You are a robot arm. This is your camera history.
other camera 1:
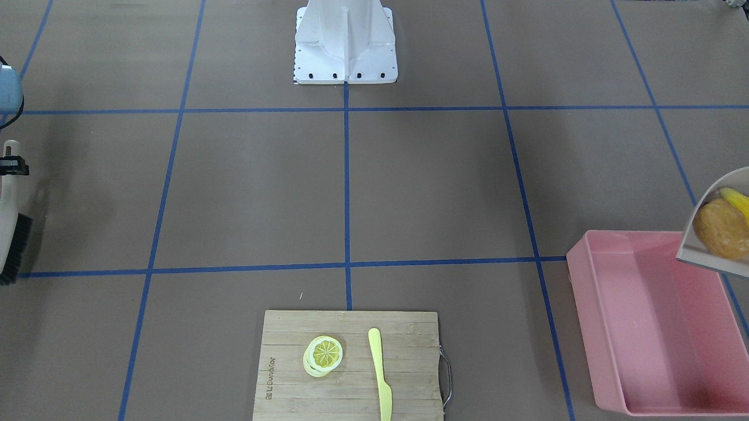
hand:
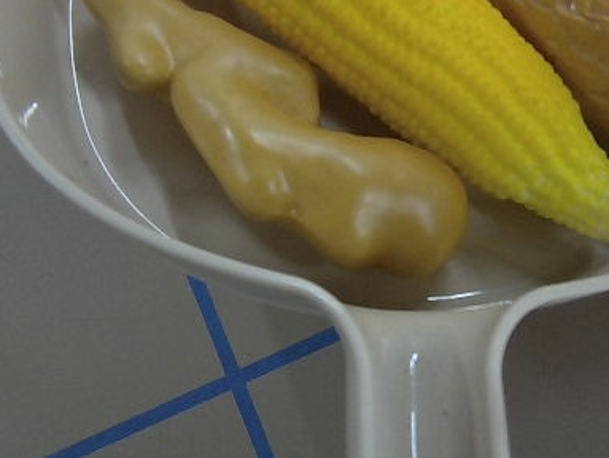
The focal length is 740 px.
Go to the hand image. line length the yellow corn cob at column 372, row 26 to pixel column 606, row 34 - 5.8cm
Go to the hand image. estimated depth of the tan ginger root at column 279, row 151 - 17.3cm
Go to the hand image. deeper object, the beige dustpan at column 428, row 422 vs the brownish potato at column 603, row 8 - The brownish potato
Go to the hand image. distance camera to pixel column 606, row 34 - 17.5cm
